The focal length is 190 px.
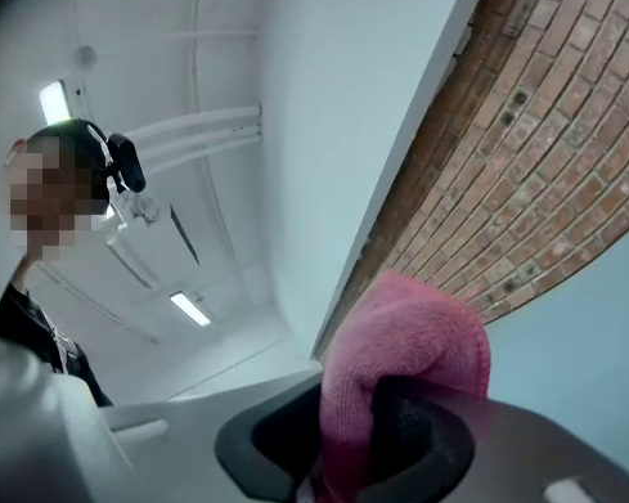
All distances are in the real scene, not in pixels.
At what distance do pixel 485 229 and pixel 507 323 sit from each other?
1.049 feet

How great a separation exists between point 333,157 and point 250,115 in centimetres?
114.3

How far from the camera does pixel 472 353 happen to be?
0.230ft

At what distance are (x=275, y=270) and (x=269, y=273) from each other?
786 millimetres

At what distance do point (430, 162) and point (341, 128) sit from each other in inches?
15.51

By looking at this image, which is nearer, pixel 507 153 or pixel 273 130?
pixel 507 153

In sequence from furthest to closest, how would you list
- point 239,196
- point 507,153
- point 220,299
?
point 220,299 > point 239,196 > point 507,153

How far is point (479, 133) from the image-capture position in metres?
0.408

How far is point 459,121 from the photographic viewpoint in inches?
17.60

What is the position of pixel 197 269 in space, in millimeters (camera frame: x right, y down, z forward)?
(-1869, 247, 2944)

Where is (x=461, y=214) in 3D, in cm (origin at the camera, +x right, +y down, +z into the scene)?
(49.0, -14.2, 54.5)

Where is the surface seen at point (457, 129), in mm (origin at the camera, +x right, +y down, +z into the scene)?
(424, -403, 463)

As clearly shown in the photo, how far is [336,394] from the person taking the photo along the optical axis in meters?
0.073

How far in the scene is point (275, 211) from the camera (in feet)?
6.403

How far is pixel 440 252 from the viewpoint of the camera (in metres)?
0.662

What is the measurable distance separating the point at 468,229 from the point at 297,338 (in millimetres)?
3709

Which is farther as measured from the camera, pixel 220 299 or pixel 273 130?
pixel 220 299

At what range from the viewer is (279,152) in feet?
4.630

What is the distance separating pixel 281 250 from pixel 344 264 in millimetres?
1296

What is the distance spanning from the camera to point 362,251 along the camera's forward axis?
1130 millimetres

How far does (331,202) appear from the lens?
1011 millimetres

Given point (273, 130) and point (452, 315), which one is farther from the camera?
point (273, 130)

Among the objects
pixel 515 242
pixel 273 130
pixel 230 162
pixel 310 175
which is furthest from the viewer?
pixel 230 162
